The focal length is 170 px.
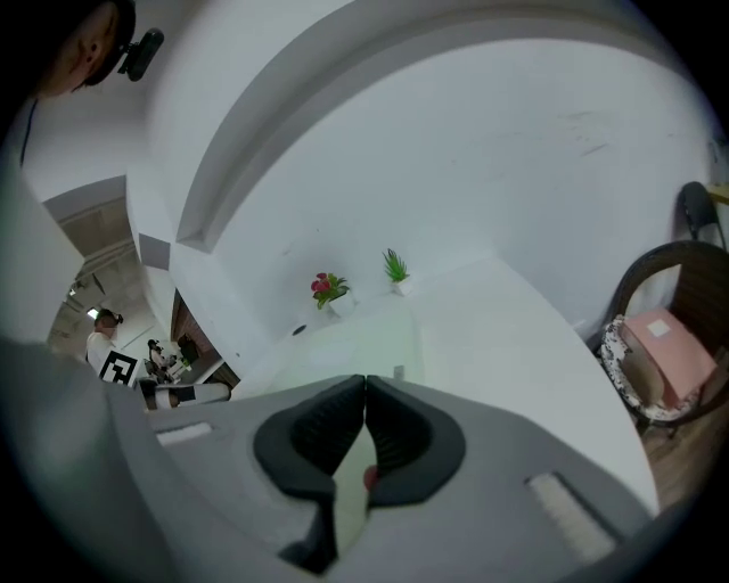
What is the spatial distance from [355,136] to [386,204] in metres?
0.221

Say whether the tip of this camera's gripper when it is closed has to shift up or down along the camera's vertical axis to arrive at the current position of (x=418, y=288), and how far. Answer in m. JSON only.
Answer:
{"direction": "up", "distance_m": 0.055}

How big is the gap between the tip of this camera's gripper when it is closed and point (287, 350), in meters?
0.539

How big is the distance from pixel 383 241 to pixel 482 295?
0.985 ft

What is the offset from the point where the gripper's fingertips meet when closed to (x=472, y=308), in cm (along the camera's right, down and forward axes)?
(21.5, -1.7, 20.0)

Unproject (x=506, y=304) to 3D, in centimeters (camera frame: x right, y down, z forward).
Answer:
(25.5, 2.7, 26.2)

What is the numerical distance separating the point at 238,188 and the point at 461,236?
2.894ft

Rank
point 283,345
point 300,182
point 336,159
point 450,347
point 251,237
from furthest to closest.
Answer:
point 251,237, point 283,345, point 300,182, point 336,159, point 450,347

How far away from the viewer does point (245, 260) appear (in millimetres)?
737

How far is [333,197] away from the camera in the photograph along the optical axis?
48.4 cm

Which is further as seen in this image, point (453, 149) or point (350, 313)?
point (350, 313)

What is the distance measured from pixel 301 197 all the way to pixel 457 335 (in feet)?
1.944

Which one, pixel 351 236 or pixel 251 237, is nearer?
pixel 351 236

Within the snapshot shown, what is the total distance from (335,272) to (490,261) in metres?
0.479

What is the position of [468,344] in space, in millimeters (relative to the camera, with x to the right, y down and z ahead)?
(164, 88, 244)

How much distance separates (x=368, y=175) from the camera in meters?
0.428

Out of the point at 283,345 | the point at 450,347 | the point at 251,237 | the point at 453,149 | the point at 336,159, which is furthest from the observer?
the point at 251,237

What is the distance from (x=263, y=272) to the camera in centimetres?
72.1

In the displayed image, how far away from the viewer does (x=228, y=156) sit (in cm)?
46.4

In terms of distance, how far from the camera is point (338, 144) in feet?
1.350

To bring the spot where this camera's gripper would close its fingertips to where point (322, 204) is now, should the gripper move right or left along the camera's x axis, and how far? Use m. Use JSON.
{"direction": "left", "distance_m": 0.130}

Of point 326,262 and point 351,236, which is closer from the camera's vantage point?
point 351,236

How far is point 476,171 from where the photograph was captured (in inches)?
13.20

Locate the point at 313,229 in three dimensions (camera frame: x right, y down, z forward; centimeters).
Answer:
(-17.6, -20.3, 55.0)

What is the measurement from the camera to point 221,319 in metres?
0.818

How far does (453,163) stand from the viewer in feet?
1.137

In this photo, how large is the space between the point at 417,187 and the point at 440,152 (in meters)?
0.110
